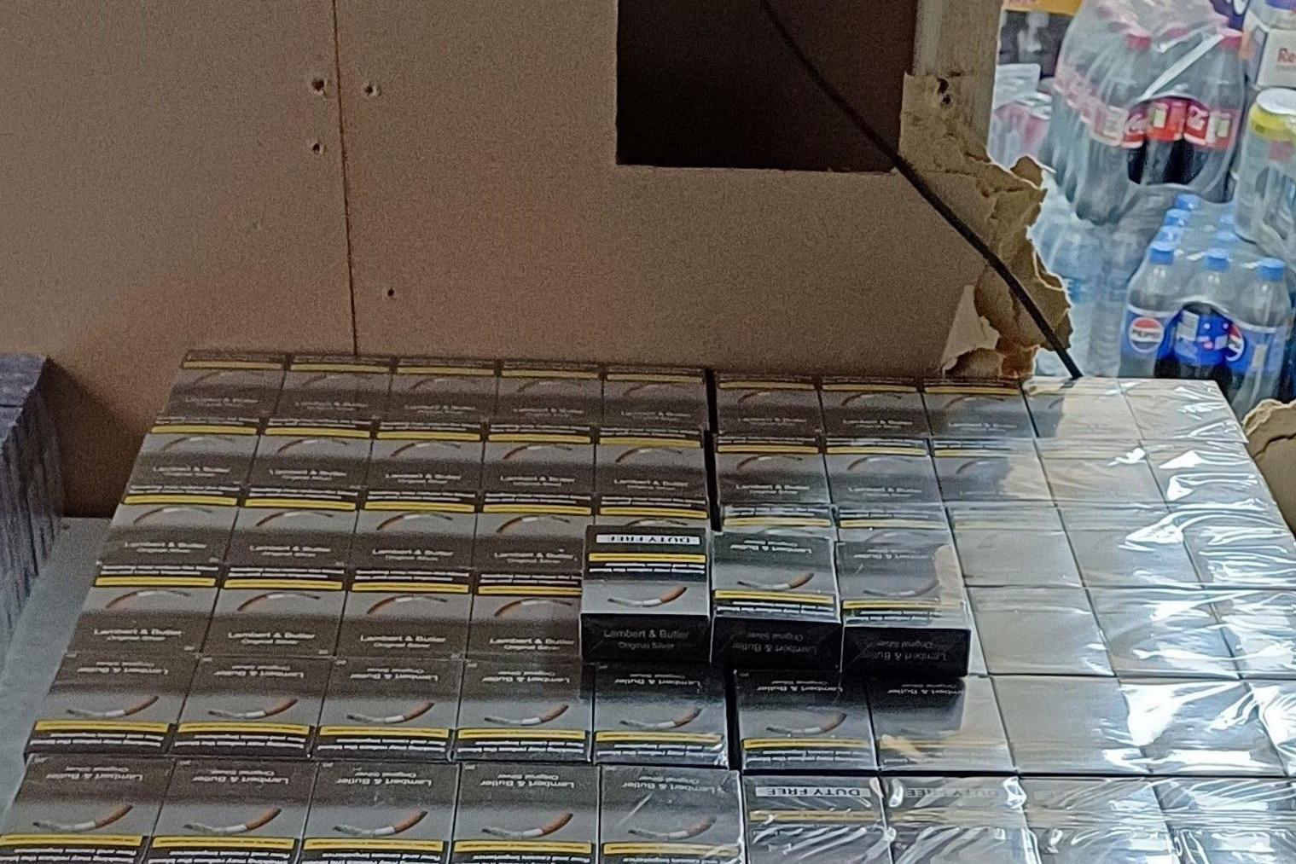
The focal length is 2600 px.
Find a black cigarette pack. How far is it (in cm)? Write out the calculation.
Location: (113, 704)
Opposite edges: (32, 727), (191, 681)
Apparent size = √((191 − 32)² + (727 − 681)²) = 166 px
Real size ≈ 6.6 cm
Depth = focal length × real size ÷ apparent size = 2600 × 6.6 ÷ 166 = 103.4 cm
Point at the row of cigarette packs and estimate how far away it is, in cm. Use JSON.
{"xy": [716, 720], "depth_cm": 106.0}
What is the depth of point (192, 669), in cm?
106.8
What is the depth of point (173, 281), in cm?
129.4
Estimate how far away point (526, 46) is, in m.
1.257
